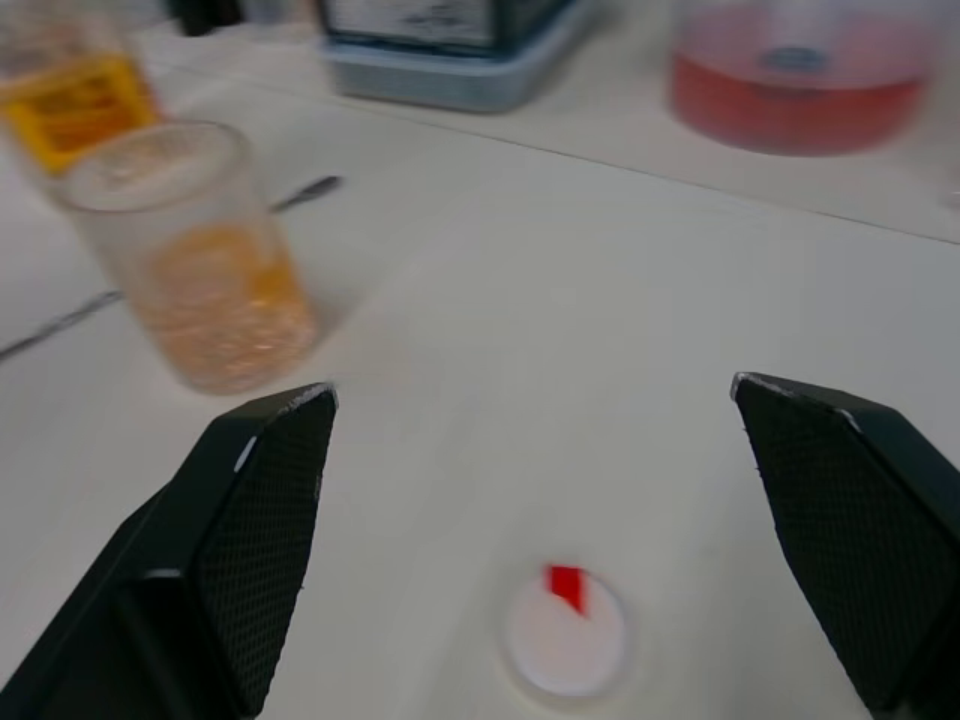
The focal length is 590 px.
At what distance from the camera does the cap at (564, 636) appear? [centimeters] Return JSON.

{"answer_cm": 17.8}

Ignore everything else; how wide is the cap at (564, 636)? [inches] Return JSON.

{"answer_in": 1.5}

